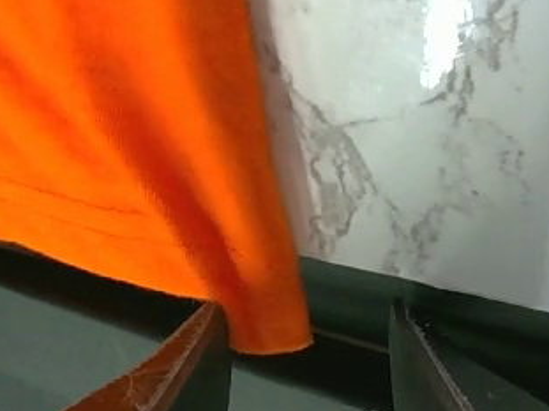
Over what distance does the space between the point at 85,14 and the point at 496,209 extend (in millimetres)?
82

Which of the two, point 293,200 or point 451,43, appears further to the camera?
point 293,200

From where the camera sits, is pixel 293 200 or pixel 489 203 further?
pixel 293 200

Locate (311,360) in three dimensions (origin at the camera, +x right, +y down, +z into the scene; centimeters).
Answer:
(0.8, 3.5, 15.4)

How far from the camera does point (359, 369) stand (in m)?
0.15

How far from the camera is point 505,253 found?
0.12 metres

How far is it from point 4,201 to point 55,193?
0.81 inches

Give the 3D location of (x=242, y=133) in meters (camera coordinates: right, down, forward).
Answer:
(-0.006, -0.013, 0.126)

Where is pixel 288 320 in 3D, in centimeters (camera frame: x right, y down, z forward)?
(0.3, 2.3, 14.1)

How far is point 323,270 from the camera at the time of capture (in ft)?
0.46

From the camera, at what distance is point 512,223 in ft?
0.37

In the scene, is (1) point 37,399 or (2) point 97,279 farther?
(1) point 37,399

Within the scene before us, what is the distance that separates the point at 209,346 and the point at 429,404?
0.04 metres

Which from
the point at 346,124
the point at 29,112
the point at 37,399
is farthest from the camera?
the point at 37,399

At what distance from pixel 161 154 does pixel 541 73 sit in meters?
0.07

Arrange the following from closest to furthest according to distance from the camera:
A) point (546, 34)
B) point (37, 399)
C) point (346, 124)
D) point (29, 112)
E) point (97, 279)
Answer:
1. point (546, 34)
2. point (346, 124)
3. point (29, 112)
4. point (97, 279)
5. point (37, 399)

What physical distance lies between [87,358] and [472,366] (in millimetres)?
130

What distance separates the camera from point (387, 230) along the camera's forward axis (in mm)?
126

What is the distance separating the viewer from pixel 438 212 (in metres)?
0.12

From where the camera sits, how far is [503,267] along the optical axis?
0.12 metres

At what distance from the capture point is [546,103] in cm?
10.0

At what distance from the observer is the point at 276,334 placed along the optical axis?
0.14 m
